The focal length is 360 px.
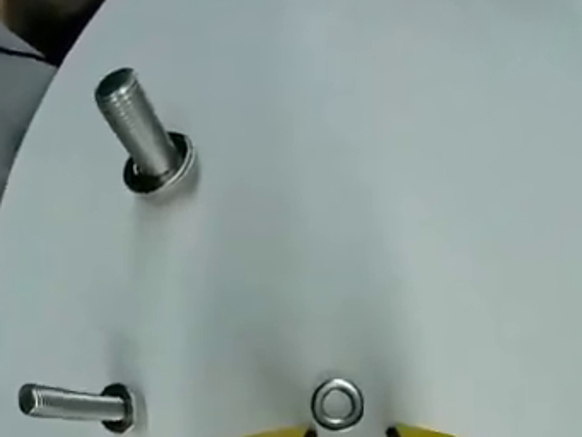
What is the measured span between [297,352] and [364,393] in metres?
0.030

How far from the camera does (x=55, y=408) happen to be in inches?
3.12

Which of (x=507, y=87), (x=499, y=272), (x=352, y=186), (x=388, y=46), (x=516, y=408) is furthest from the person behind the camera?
(x=388, y=46)

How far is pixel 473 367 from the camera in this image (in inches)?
4.71

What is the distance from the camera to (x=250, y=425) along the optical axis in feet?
0.396

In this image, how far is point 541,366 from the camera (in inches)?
4.50

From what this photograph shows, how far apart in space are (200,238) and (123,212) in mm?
51

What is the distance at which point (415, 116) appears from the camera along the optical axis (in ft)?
0.610

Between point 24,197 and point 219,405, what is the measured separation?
7.70 inches

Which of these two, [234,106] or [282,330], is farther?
[234,106]

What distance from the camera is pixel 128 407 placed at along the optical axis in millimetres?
116

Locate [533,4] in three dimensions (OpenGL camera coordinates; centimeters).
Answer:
(23.6, 23.6, -26.4)

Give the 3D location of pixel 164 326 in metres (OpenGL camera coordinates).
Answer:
(-0.055, -0.045, -0.144)

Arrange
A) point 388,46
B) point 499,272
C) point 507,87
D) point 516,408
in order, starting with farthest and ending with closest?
point 388,46, point 507,87, point 499,272, point 516,408

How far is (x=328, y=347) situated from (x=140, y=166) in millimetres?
116

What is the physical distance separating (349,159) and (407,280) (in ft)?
0.219

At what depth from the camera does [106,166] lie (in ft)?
0.647

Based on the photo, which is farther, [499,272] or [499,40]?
[499,40]

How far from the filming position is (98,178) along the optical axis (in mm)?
194

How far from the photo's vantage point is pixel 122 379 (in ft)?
0.442

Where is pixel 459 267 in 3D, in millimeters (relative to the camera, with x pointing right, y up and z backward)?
(72, -19, -141)

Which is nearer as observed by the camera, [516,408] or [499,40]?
[516,408]

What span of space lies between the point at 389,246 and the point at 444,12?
0.224m
